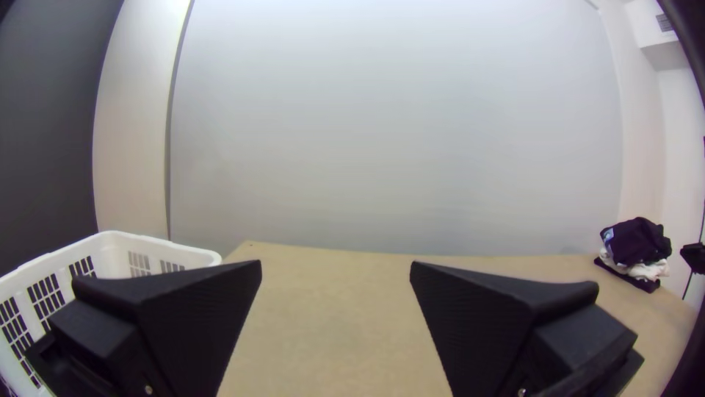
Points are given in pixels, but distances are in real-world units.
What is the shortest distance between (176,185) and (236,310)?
80.2 centimetres

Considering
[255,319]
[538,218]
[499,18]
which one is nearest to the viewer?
[255,319]

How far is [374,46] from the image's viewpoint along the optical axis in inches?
23.02

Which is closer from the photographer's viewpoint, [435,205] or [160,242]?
[160,242]

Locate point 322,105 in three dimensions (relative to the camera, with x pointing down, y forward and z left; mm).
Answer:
(-258, 632, 33)

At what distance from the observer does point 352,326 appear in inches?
10.44

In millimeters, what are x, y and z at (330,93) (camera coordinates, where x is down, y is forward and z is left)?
(-290, 623, 12)

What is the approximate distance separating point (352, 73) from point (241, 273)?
0.642m

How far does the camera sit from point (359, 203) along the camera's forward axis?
0.680 meters

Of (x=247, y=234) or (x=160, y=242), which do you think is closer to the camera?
(x=160, y=242)

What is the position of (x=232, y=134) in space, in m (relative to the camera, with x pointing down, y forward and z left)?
(-0.198, 0.666, 0.293)

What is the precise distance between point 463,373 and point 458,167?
2.194 ft

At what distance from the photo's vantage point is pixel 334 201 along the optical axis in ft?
2.245

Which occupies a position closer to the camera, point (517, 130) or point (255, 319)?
point (255, 319)

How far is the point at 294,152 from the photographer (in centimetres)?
66.4

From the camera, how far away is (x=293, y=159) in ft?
2.193

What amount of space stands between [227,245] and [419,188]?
0.598 m

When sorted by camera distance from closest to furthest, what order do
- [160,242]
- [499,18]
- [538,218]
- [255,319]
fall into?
[255,319]
[160,242]
[499,18]
[538,218]

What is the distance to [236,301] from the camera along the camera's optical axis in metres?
0.082

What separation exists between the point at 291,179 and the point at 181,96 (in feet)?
1.516

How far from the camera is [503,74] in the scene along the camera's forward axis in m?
0.560

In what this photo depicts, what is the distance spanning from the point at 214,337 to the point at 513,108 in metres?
0.837

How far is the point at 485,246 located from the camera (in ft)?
2.234
